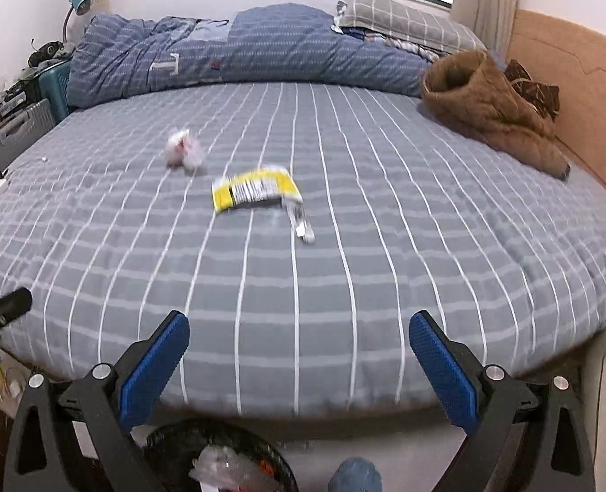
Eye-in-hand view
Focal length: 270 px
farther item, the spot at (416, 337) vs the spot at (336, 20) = the spot at (336, 20)
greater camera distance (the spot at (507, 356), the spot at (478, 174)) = the spot at (478, 174)
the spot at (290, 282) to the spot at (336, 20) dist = 106 centimeters
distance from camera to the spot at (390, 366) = 21 centimeters
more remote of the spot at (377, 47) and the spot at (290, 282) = the spot at (377, 47)
